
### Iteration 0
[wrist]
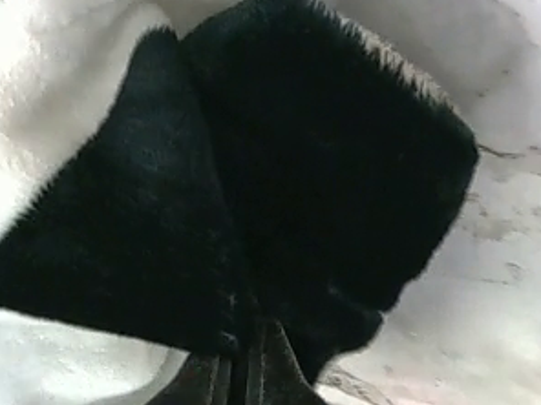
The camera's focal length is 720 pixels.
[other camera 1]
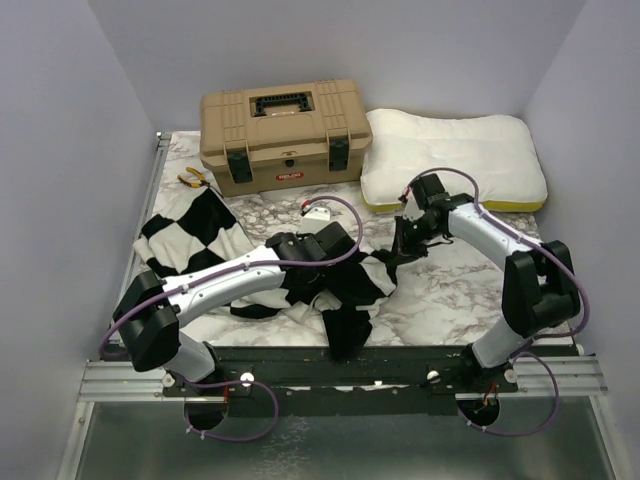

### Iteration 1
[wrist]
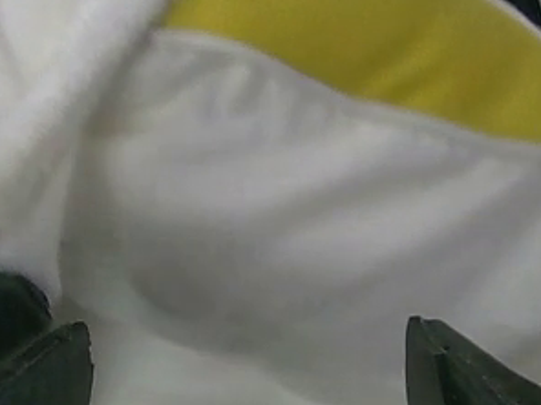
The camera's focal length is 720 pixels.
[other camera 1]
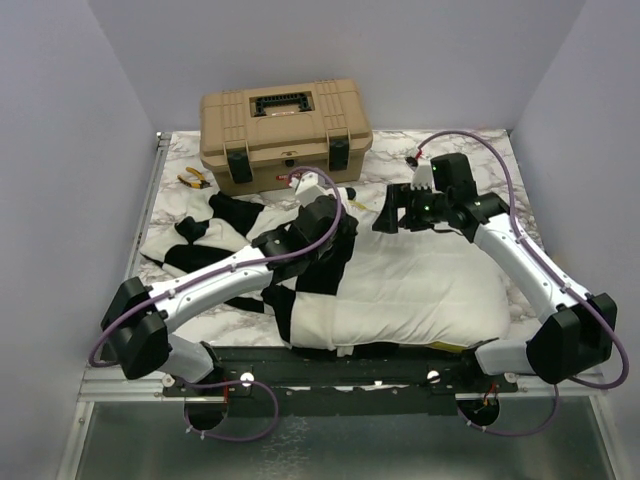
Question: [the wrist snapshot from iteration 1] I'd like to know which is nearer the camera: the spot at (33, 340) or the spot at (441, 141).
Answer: the spot at (33, 340)

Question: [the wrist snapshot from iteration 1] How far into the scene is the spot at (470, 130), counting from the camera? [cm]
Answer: 15.8 centimetres

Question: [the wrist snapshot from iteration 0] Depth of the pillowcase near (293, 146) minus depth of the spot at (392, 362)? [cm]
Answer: -9.1 centimetres

